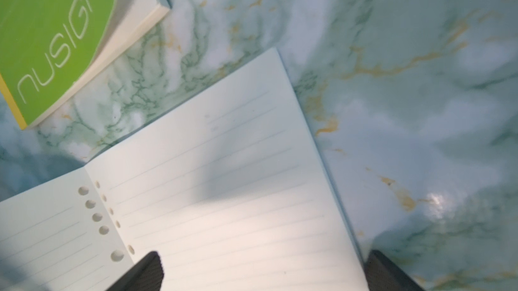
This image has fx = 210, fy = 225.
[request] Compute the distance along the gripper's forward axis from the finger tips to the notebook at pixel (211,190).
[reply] 0.030m
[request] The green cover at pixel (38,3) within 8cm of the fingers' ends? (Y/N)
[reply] N
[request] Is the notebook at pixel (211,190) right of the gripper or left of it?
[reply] left
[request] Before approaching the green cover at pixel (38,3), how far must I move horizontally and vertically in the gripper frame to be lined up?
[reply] 0.124m to the left and 0.100m up
